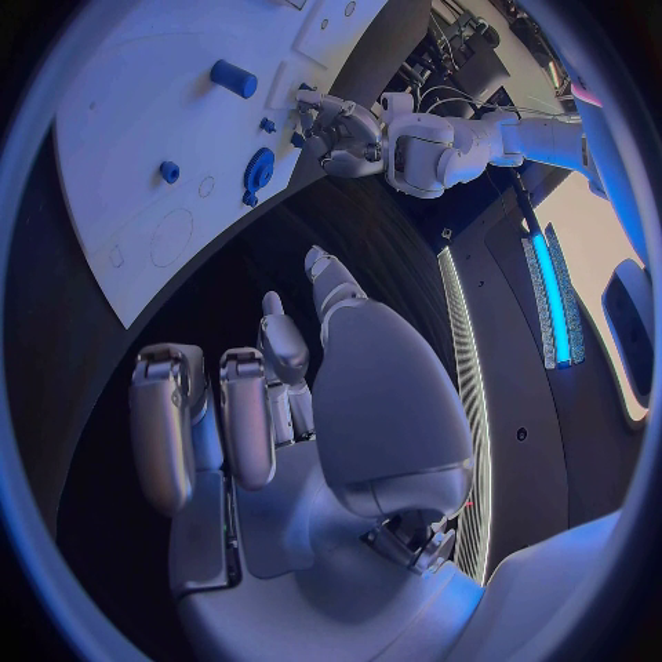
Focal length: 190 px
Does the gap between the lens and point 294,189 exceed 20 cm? Yes.
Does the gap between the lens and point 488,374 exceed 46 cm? Yes.
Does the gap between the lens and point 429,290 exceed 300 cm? No.
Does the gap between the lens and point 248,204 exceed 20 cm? Yes.
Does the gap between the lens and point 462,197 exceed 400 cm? No.
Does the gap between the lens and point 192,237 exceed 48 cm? No.
